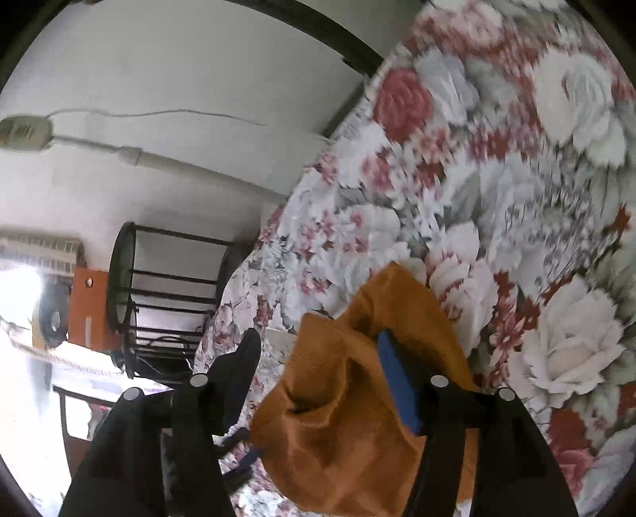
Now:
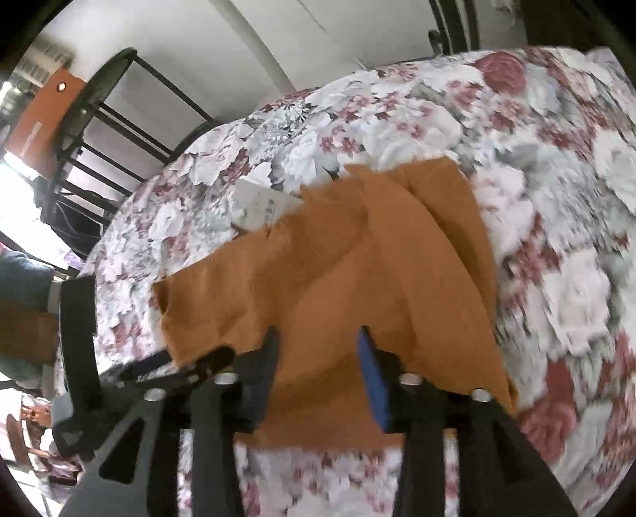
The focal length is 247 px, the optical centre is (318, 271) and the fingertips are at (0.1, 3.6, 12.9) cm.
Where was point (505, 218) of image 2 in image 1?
[470, 289]
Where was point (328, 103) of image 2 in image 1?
[294, 233]
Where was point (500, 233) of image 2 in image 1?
[469, 310]
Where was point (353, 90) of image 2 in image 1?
[305, 206]
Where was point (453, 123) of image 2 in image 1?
[385, 214]
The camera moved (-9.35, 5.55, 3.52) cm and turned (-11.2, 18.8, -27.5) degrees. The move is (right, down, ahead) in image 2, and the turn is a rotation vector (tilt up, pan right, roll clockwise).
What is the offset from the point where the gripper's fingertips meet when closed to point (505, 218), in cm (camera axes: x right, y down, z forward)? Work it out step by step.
Same point in image 1: (470, 289)
Lens distortion: too large to triangulate
Depth: about 13.5 cm
Right of the camera: about 13.3 cm
Down from the camera: about -3.7 cm
Offset = (right, down, depth) - fingertips = (13.3, -3.7, 13.5) - (0.1, 3.6, 12.9) = (13.2, -7.3, 0.6) cm
Is that point where the fingertips would close? no
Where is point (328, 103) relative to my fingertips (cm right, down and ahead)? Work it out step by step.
Same point in image 1: (294, 233)
Lens distortion: significant, but it mostly cancels in the depth
With the camera's turn undone = (294, 233) rotated by (11.2, -18.8, 27.5) degrees = (242, 149)
Disparity in x = 242 - 328 = -86 px
Pixels from centre = 242 - 318 = -76 px
Depth = (focal length * move right - pixels from centre * move ahead) / disparity = (247 * (-9.35) - (-76) * 3.52) / (-86) = (-2309.45 - (-267.52)) / (-86) = -2041.93 / (-86) = 23.7 cm
Right of the camera: about 1.2 cm
Down from the camera: about -19.3 cm
Offset = (right, down, depth) - fingertips = (1.2, -19.3, 23.7) - (0.1, 3.6, 12.9) = (1.1, -22.9, 10.8) cm
Is that point where the fingertips would close? no
